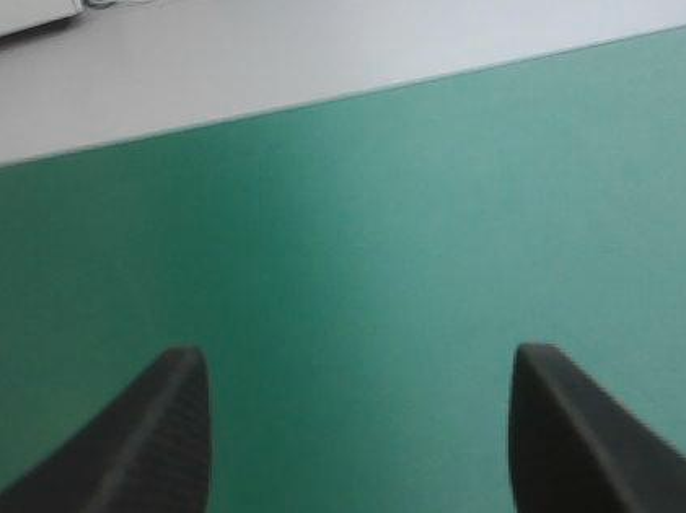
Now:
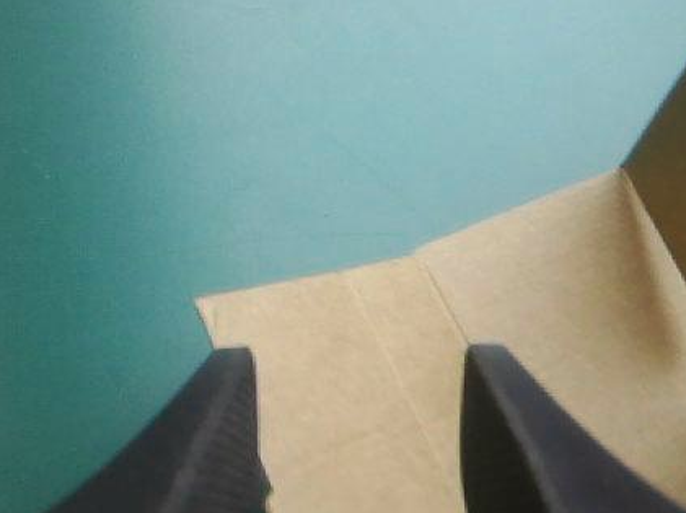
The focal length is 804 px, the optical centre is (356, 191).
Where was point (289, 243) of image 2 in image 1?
hidden
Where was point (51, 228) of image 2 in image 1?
[350, 437]
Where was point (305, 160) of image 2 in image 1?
hidden
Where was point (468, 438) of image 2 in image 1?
on the gripper
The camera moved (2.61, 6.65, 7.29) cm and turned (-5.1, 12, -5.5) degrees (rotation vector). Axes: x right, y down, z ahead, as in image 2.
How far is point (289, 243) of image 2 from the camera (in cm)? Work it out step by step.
In image 1: hidden, so can't triangulate
Estimated depth ≈ 32.8 cm
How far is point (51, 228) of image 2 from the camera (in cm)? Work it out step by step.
In image 1: (350, 437)
Lens distortion: small
With the camera's turn undone = (350, 437) rotated by (5.1, -12, 5.5) degrees = (161, 356)
Shift in y = 356 − 228 = 128 px
Pixels from centre = 356 − 191 = 165 px
Depth = (focal length × move down − pixels from centre × move ahead) ÷ shift = (804 × 6.65 − 165 × 7.29) ÷ 128 = (5346.6 − 1202.85) ÷ 128 = 4143.75 ÷ 128 = 32.4 cm
